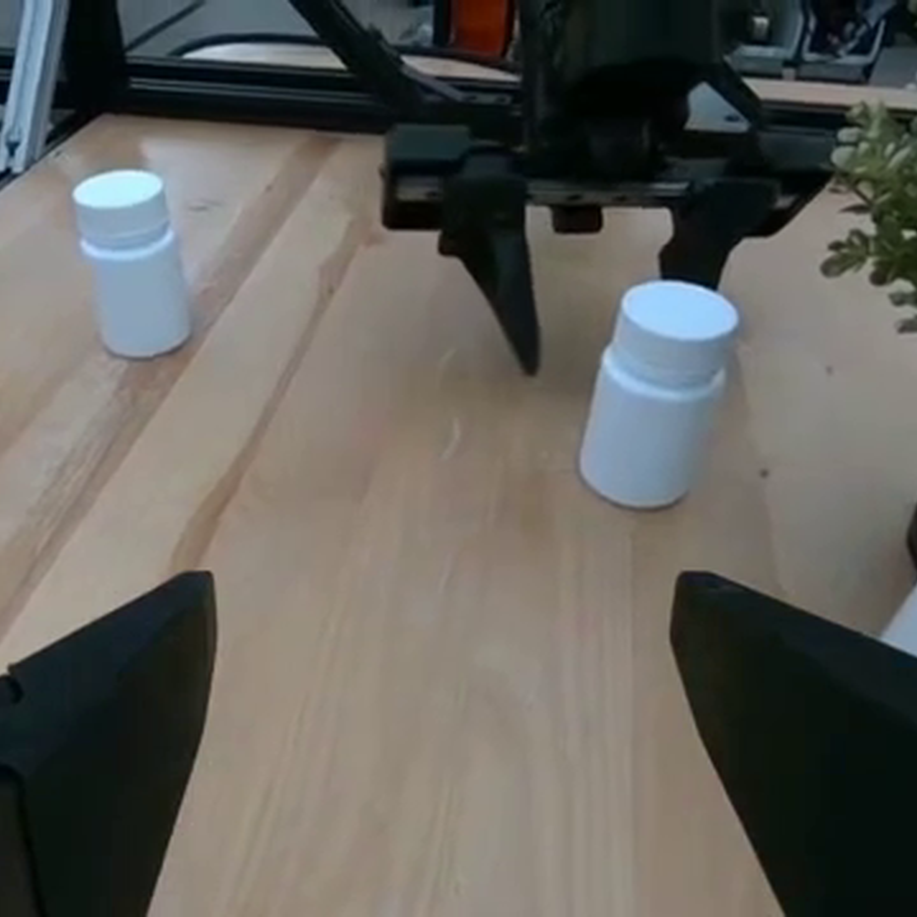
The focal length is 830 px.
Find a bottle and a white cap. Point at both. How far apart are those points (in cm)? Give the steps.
Bottle: pixel (658, 385), depth ≈ 26.1 cm
White cap: pixel (676, 317), depth ≈ 25.7 cm
Difference across the image ≈ 2.1 cm
Depth difference = 26.1 − 25.7 = 0.4 cm
Straight-line distance = √(difference across the image² + depth difference²) = √(2.1² + 0.4²) = 2.1 cm
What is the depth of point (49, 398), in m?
0.345
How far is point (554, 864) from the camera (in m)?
0.202
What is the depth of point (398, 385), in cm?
35.0
